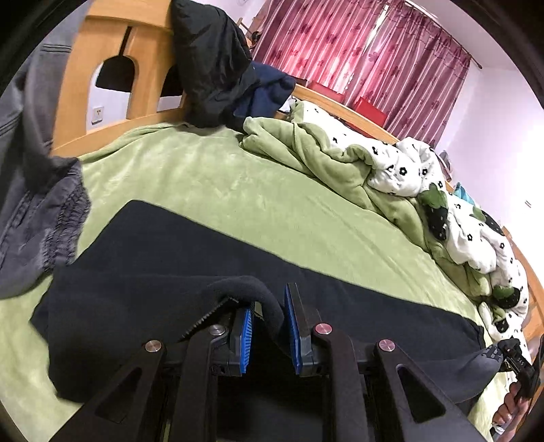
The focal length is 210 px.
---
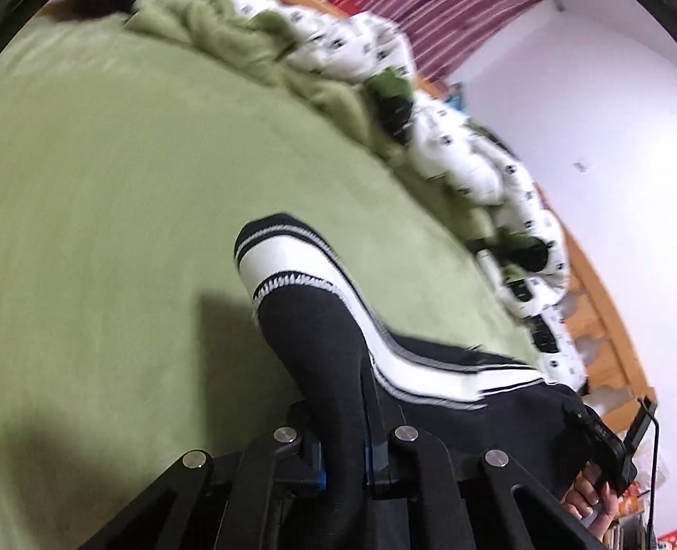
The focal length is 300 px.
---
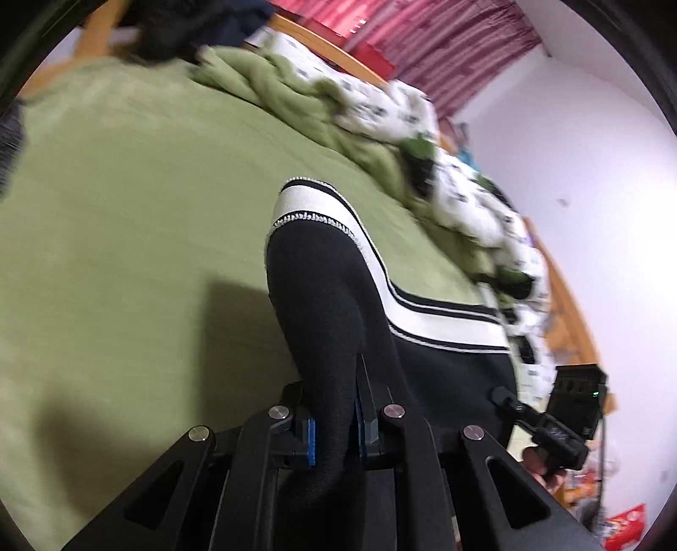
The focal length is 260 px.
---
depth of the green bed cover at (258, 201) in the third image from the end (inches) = 16
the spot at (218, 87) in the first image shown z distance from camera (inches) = 19
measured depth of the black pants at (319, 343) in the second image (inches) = 4
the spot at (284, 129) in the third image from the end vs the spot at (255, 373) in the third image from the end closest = spot at (255, 373) in the third image from the end
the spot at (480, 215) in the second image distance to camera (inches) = 28
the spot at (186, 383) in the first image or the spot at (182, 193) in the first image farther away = spot at (182, 193) in the first image
